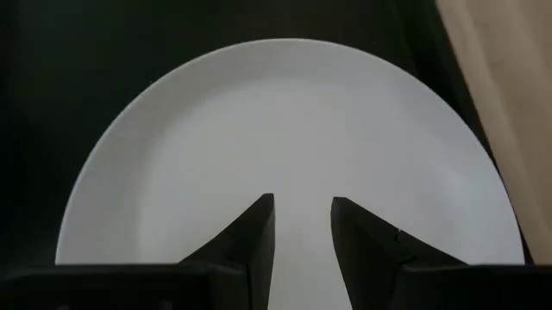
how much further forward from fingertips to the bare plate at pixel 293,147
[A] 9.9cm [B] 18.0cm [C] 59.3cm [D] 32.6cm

[A]

